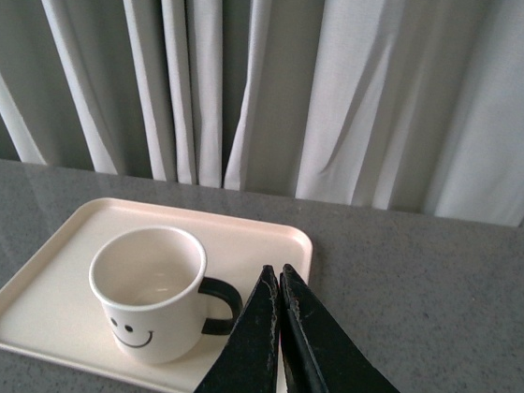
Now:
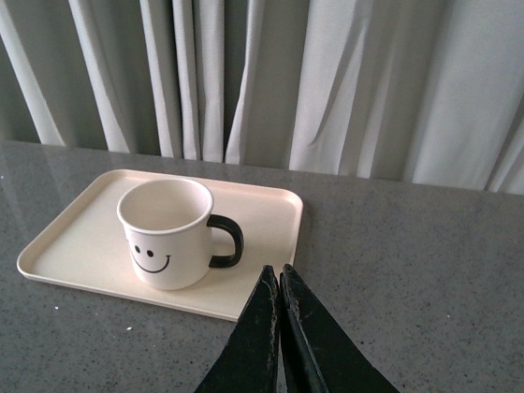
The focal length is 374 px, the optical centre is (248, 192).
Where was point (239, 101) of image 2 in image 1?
[239, 123]
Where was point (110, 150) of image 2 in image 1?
[97, 170]
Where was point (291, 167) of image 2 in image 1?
[298, 196]
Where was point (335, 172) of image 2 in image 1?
[348, 202]
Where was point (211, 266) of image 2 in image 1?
[204, 332]
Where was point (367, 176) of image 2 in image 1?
[384, 207]
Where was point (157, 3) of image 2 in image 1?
[144, 10]
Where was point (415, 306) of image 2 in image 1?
[449, 388]
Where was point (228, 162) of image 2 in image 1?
[227, 188]
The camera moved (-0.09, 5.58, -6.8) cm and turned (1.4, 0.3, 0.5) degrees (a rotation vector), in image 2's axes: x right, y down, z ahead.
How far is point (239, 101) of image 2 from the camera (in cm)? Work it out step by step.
Same point in image 1: (239, 123)
Lens distortion: small
Corrected for the turn = (239, 123) rotated by (-1.4, -0.3, -0.5) degrees = (237, 132)
Shift in y = 132 - 101 = 31 px
Pixels from centre = 132 - 192 = -60 px
Depth = (focal length * move down - pixels from centre * move ahead) / shift = (374 * 5.58 - (-60) * (-6.8)) / 31 = (2086.92 - 408) / 31 = 1678.92 / 31 = 54.2 cm
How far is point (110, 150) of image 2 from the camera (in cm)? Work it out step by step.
Same point in image 1: (97, 170)
Lens distortion: small
Corrected for the turn = (97, 170) rotated by (-1.4, -0.3, -0.5) degrees = (95, 180)
Shift in y = 180 - 150 = 30 px
Pixels from centre = 180 - 192 = -12 px
Depth = (focal length * move down - pixels from centre * move ahead) / shift = (374 * 5.58 - (-12) * (-6.8)) / 30 = (2086.92 - 81.6) / 30 = 2005.32 / 30 = 66.8 cm
